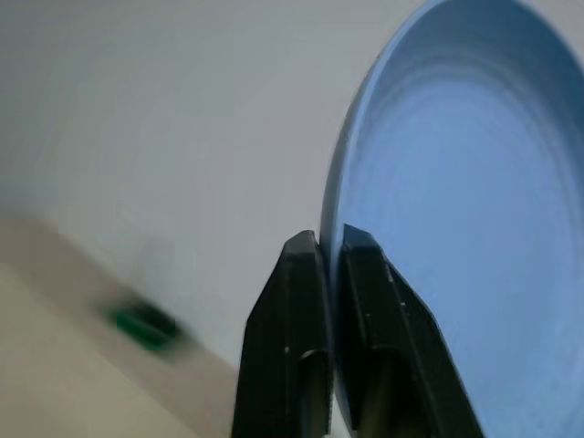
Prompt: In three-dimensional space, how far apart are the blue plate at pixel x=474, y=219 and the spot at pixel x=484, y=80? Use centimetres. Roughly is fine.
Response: 6 centimetres

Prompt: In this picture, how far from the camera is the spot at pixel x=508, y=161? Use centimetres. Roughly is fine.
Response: 16 centimetres

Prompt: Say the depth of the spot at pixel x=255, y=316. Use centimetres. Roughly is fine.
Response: 7 centimetres

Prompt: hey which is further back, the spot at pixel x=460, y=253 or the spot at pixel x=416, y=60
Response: the spot at pixel x=460, y=253

